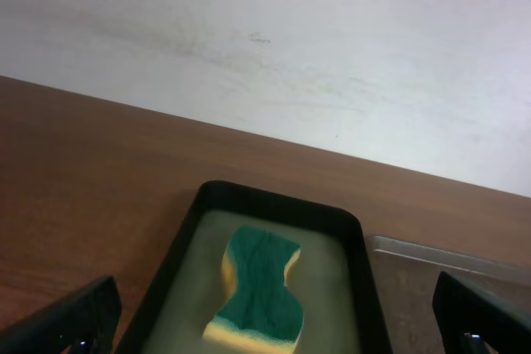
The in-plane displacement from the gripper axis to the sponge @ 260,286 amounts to 0.015 m left and 0.129 m down.
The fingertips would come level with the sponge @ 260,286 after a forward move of 0.131 m.
